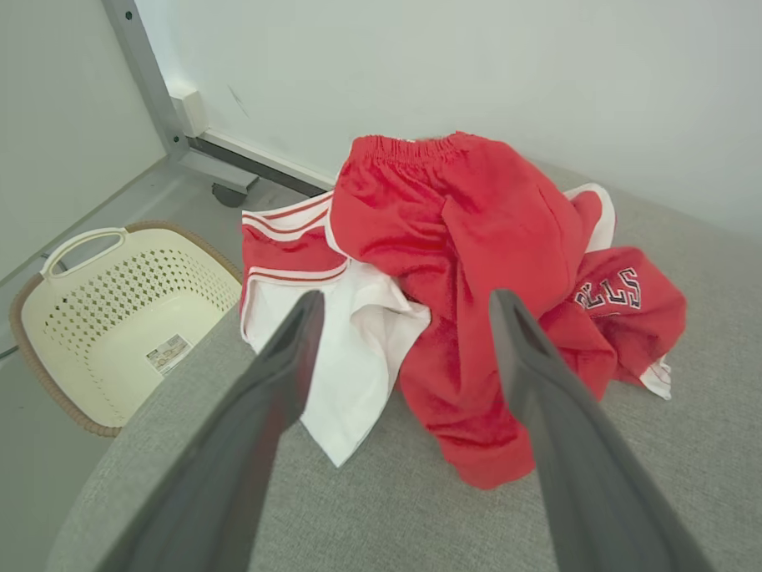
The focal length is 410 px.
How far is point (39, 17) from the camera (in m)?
0.533
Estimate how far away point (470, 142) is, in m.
0.252
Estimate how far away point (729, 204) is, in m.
0.489
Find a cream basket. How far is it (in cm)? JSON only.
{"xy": [144, 277], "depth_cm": 63.5}
